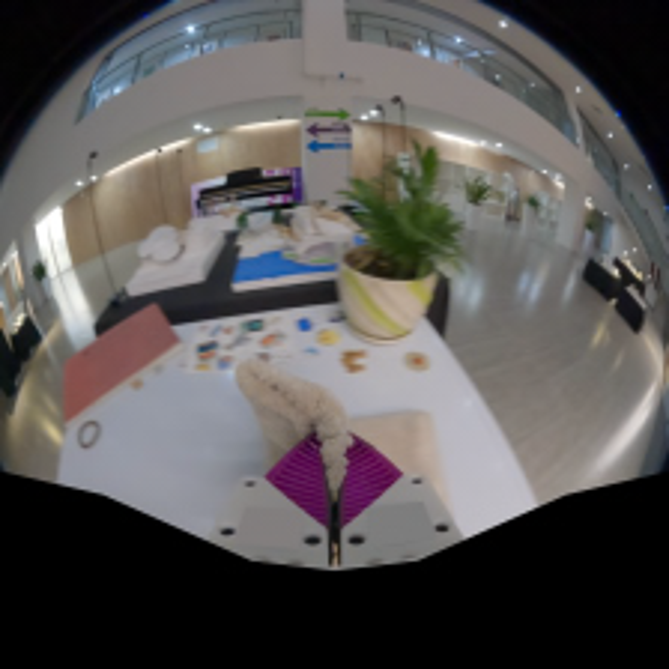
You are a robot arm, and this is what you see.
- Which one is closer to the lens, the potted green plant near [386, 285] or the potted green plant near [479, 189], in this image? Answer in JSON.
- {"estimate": "potted green plant near [386, 285]"}
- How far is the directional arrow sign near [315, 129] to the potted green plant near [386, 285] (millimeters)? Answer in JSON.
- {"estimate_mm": 3317}
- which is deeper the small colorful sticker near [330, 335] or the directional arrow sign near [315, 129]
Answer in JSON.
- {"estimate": "directional arrow sign"}
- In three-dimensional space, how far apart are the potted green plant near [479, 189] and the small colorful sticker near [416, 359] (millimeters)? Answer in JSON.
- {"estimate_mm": 4949}
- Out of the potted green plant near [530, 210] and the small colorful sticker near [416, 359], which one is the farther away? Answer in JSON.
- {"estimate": "potted green plant"}
